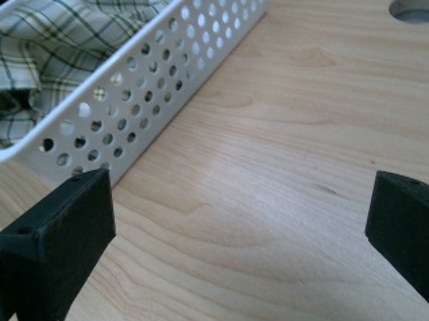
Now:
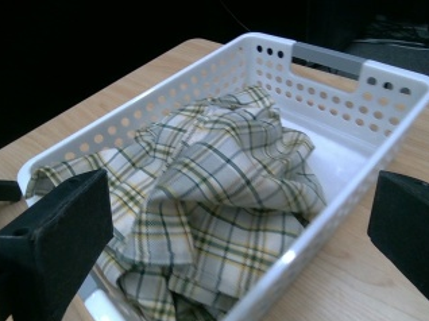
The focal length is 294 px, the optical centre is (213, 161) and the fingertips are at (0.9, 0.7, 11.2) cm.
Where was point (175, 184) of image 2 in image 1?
[3, 20]
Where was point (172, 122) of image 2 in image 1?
out of view
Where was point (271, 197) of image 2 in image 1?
[106, 29]
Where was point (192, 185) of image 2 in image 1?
[18, 19]
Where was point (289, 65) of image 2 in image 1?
out of view
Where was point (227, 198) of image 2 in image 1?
[59, 31]
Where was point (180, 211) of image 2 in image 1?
[24, 54]
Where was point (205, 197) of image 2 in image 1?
[36, 31]
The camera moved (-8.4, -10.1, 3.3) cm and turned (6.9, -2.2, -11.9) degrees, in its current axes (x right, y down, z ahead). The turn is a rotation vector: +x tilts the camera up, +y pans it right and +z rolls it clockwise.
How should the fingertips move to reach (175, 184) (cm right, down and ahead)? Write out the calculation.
Match in image 1: (3, 20)
Lens distortion: small
With the camera's turn undone = (3, 20) rotated by (-6.9, 2.2, 11.9) degrees = (57, 29)
Disparity in y = 29 - 184 = -155 px
Pixels from centre = 29 - 161 = -132 px
Depth = (focal length * move down - pixels from centre * move ahead) / disparity = (294 * (-10.1) - (-132) * 3.3) / (-155) = (-2969.4 - (-435.6)) / (-155) = -2533.8 / (-155) = 16.3 cm
Right of the camera = (x - centre x) * depth / focal length = (175 - 213) * 16.3 / 294 = -2.1 cm
Down from the camera = (y - centre y) * depth / focal length = (184 - 161) * 16.3 / 294 = 1.3 cm
Offset = (right, down, depth) - fingertips = (-2.1, 1.3, 16.3) - (0.9, 0.7, 11.2) = (-3.0, 0.6, 5.1) cm
Between the fingers? no
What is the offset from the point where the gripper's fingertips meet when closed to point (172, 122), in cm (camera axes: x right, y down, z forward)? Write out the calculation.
Match in image 1: out of view, so can't triangulate
Estimated depth ≈ 22.4 cm
Right of the camera = (x - centre x) * depth / focal length = (172 - 213) * 22.4 / 294 = -3.1 cm
Down from the camera = (y - centre y) * depth / focal length = (122 - 161) * 22.4 / 294 = -3.0 cm
Offset = (right, down, depth) - fingertips = (-3.1, -3.0, 22.4) - (0.9, 0.7, 11.2) = (-4.0, -3.7, 11.2) cm
Between the fingers? no
